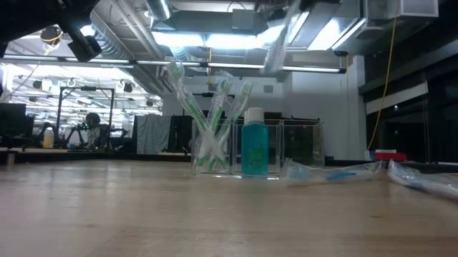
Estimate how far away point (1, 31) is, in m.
0.347
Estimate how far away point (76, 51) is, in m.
0.363
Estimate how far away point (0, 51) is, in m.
0.367
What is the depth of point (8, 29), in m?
0.347
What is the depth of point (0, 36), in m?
0.354
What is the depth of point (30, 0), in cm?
32.3
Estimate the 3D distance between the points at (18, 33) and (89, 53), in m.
0.097
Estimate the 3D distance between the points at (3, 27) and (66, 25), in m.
0.088
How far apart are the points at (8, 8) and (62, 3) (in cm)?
6.6
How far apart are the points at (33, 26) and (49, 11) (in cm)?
3.3
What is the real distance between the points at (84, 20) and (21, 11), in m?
0.077
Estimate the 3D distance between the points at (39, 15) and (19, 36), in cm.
6.8
